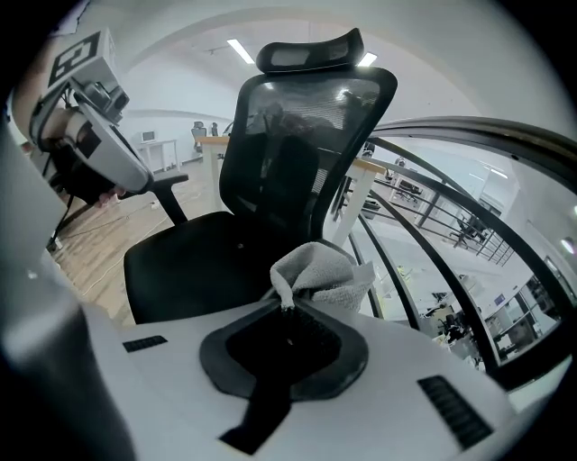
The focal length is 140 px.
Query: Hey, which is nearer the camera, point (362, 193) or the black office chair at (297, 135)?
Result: The black office chair at (297, 135)
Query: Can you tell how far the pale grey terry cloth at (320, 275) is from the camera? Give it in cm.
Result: 11.4 cm
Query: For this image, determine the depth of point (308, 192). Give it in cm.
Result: 34.2 cm
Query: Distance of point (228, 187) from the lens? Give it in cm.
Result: 47.9 cm
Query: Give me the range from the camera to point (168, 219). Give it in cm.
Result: 115.6 cm
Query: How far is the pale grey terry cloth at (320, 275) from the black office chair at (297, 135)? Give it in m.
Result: 0.361 m
